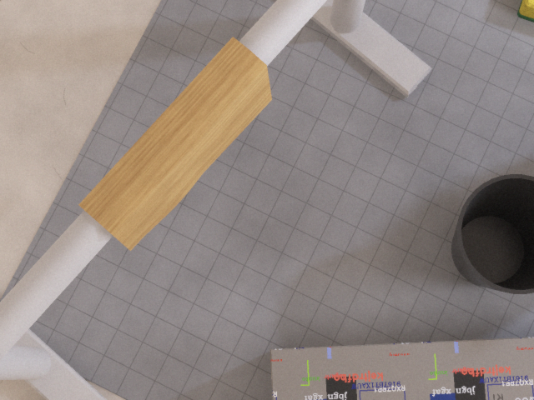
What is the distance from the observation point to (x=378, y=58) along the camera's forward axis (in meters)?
0.81

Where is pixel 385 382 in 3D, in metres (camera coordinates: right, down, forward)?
(0.086, 0.133, 0.726)

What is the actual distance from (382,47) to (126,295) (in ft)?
0.94

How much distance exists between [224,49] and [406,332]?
28.7 centimetres

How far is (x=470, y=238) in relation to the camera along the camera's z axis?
0.80 meters

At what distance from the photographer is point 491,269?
0.79 m

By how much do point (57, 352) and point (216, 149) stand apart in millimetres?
231

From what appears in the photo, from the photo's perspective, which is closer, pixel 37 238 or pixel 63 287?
pixel 63 287

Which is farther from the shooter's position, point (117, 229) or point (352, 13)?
point (352, 13)

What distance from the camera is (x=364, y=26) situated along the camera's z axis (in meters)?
0.82

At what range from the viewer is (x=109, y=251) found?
799mm

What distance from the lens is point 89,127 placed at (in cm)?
81.7

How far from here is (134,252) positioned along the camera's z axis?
798 mm

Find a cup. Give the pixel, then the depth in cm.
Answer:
(497, 235), 79.6 cm

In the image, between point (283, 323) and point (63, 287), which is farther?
point (283, 323)

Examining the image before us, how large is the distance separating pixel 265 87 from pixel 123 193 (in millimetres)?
123

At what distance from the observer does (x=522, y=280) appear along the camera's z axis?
0.75 m

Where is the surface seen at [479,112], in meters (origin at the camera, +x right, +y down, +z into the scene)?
(0.173, -0.071, 0.817)
